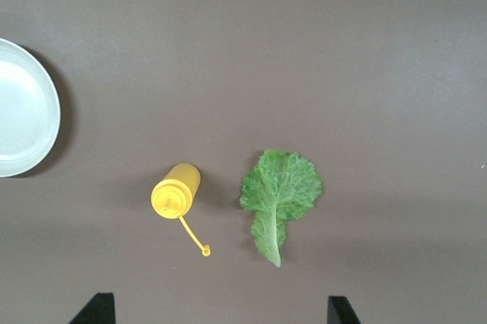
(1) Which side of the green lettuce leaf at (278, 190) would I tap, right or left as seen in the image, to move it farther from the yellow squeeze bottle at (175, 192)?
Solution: left
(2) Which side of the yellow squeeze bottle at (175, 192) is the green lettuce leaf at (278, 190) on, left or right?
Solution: right
